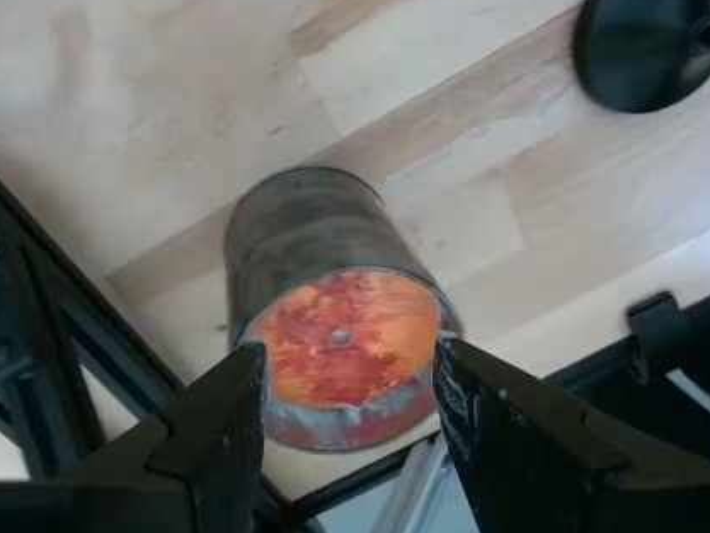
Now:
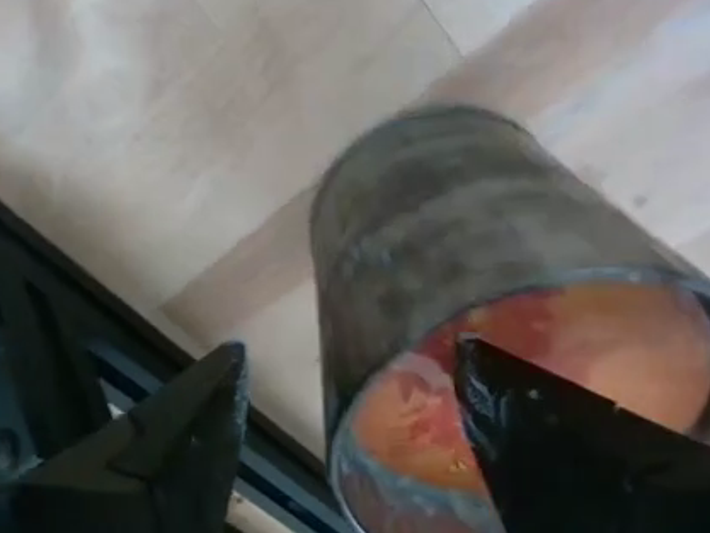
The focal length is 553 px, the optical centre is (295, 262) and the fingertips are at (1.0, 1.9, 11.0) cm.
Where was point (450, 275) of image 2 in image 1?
[309, 262]
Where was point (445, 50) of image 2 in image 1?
[330, 132]
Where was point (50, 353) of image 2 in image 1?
[33, 292]
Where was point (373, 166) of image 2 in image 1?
[275, 198]
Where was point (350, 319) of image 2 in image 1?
[254, 284]
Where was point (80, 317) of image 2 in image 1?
[52, 272]
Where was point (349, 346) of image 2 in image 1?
[251, 297]
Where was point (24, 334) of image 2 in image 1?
[17, 275]
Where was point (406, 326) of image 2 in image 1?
[283, 287]
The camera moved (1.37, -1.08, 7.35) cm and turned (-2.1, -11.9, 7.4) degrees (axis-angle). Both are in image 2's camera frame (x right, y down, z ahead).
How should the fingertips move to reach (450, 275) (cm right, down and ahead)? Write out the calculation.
Same point in image 1: (309, 262)
Lens distortion: small
Corrected for the turn = (309, 262) rotated by (2.1, 11.9, -7.4) degrees = (425, 232)
Shift in y = 232 - 275 = -43 px
Pixels from centre = 232 - 262 = -30 px
Depth = (focal length × move down - pixels from centre × move ahead) / shift = (553 × (-1.08) - (-30) × 7.35) / (-43) = (-597.24 - (-220.5)) / (-43) = -376.74 / (-43) = 8.8 cm
Right of the camera = (x - centre x) × depth / focal length = (450 - 295) × 8.8 / 553 = 2.5 cm
Down from the camera = (y - centre y) × depth / focal length = (275 - 262) × 8.8 / 553 = 0.2 cm
From the fingertips = (right, down, depth) - fingertips = (2.5, 0.2, 8.8) - (1.0, 1.9, 11.0) = (1.5, -1.7, -2.2) cm
Is that point where the fingertips would close? no
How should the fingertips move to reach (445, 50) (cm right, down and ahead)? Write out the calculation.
Same point in image 1: (330, 132)
Lens distortion: small
Corrected for the turn = (330, 132) rotated by (2.1, 11.9, -7.4) degrees = (430, 95)
Shift in y = 95 - 50 = 45 px
Pixels from centre = 95 - 262 = -167 px
Depth = (focal length × move down - pixels from centre × move ahead) / shift = (553 × (-1.08) - (-167) × 7.35) / 45 = (-597.24 - (-1227.45)) / 45 = 630.21 / 45 = 14.0 cm
Right of the camera = (x - centre x) × depth / focal length = (445 - 295) × 14.0 / 553 = 3.8 cm
Down from the camera = (y - centre y) × depth / focal length = (50 - 262) × 14.0 / 553 = -5.4 cm
From the fingertips = (right, down, depth) - fingertips = (3.8, -5.4, 14.0) - (1.0, 1.9, 11.0) = (2.8, -7.3, 3.0) cm
Is that point where the fingertips would close? no
